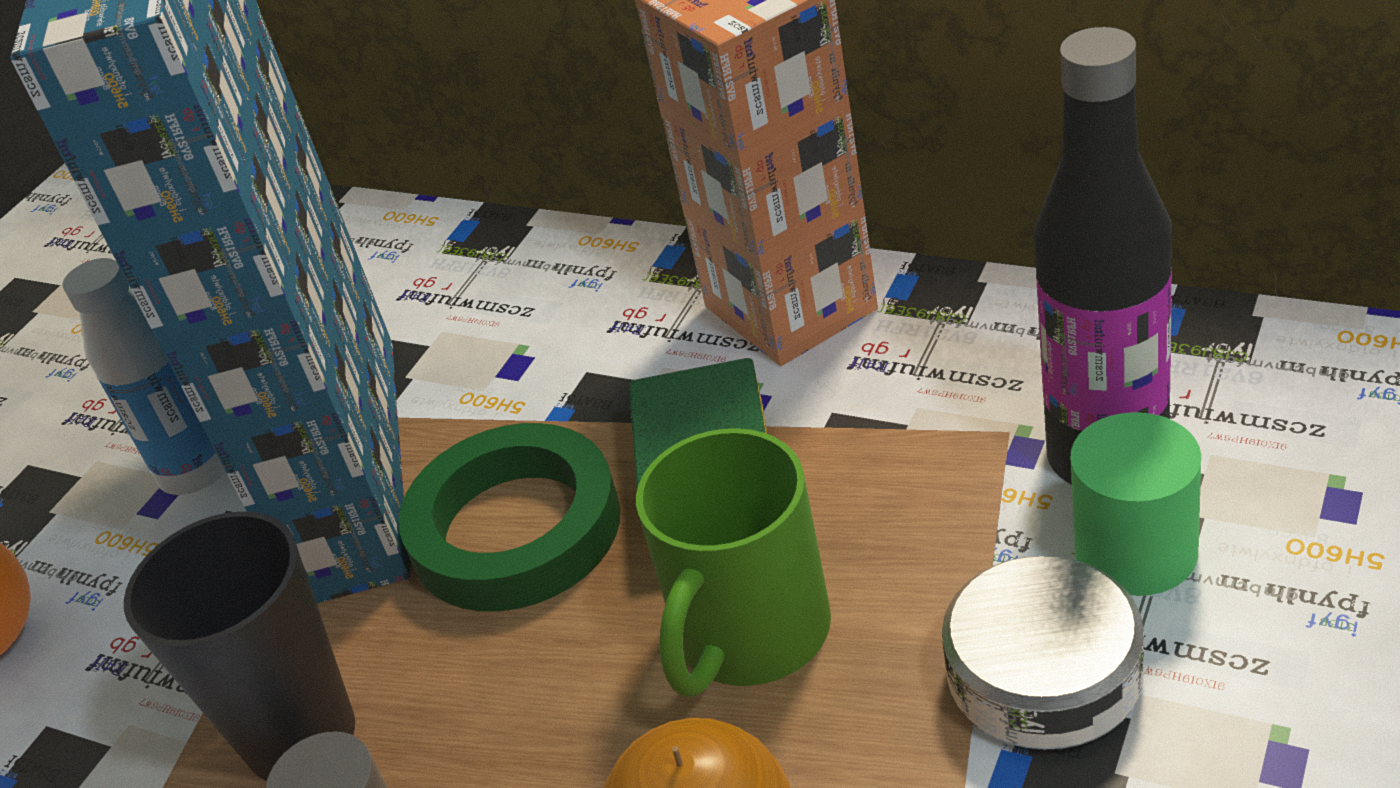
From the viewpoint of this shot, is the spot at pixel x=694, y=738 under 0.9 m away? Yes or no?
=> yes
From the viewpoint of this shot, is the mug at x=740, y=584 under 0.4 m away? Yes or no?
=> no
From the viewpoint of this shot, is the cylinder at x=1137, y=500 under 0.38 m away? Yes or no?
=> no
